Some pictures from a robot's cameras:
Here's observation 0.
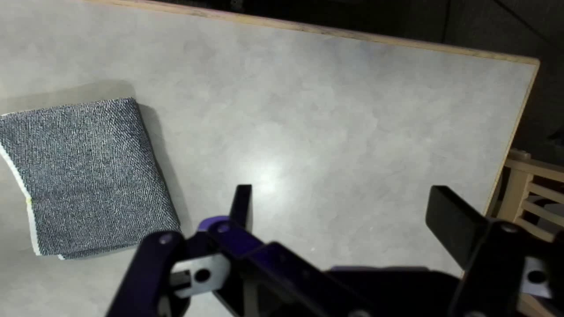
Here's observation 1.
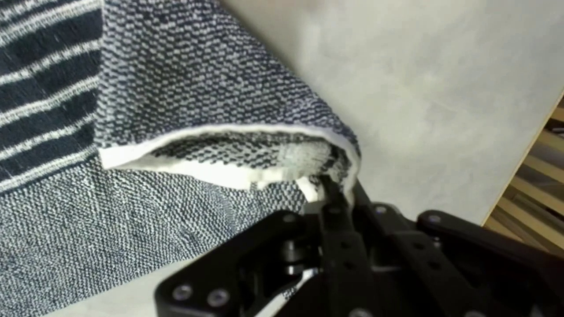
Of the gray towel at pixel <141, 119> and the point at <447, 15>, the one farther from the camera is the point at <447, 15>.
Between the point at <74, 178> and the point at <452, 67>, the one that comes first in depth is the point at <74, 178>.
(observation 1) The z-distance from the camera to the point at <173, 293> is 8.4 cm.
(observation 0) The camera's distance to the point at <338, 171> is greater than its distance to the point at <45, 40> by 14.1 cm.
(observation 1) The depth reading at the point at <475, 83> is 30.1 cm.
